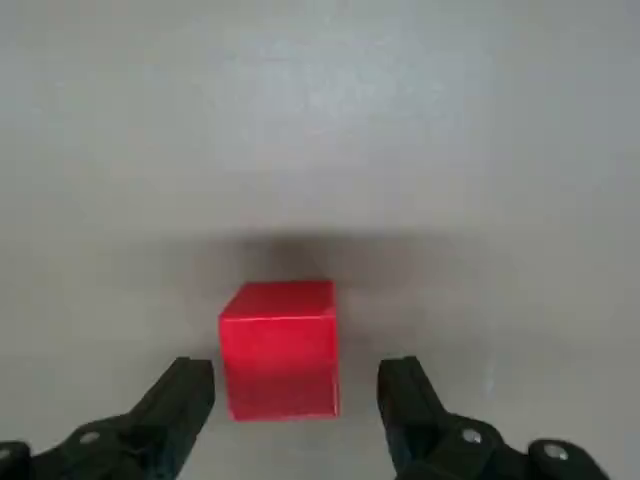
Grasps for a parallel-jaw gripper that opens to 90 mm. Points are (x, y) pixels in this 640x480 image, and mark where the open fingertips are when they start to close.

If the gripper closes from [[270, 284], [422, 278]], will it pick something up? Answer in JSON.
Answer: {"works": false, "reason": "finger_hits_object"}

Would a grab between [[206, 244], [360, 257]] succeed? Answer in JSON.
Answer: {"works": false, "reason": "slips"}

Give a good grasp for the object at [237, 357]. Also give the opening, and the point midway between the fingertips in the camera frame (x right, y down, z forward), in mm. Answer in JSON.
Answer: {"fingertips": [[214, 338], [361, 335]], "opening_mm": 67, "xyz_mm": [-16, 42, 174]}

